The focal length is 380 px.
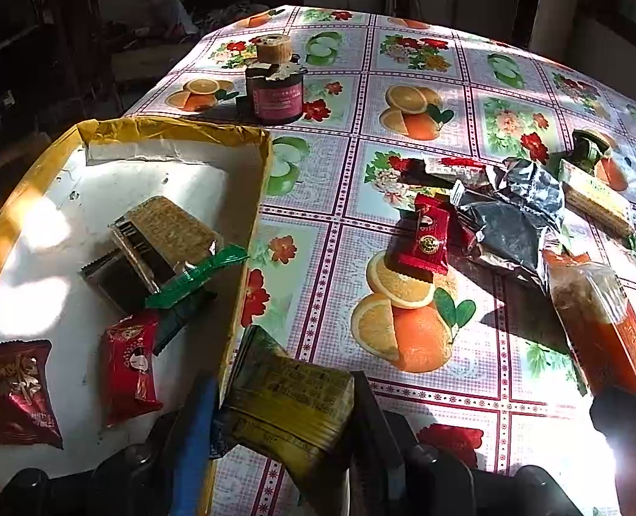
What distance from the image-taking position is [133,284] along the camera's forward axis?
22.4 cm

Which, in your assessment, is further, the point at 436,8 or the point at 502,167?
the point at 436,8

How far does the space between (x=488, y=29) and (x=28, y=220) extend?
2321 millimetres

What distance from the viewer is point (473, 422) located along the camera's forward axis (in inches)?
7.34

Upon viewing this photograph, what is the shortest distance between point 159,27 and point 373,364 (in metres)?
2.44

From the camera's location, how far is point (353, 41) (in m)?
0.46

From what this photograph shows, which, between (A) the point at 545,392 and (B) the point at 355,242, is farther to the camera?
(B) the point at 355,242

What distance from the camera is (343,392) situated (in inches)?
4.16

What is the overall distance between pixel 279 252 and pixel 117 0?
282.4 centimetres

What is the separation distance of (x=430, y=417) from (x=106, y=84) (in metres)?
1.74

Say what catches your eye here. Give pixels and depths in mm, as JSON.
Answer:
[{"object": "cork lid", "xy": [273, 49], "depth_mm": 306}, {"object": "red candy", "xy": [425, 239], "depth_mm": 249}, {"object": "yellow-green snack packet", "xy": [288, 410], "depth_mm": 103}, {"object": "cracker pack", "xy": [165, 232], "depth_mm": 213}, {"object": "green-wrapped bar", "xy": [195, 275], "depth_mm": 191}]

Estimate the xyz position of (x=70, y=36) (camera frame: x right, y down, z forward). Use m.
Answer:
(-0.889, -0.860, 0.995)

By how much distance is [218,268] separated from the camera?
19.8 centimetres

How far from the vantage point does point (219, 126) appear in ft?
0.97

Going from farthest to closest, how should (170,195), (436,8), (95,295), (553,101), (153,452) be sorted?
(436,8) > (553,101) > (170,195) > (95,295) > (153,452)

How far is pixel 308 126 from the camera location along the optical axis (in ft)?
1.22

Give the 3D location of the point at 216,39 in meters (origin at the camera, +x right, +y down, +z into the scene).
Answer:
(-0.153, -0.356, 0.517)

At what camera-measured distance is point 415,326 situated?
0.742 feet
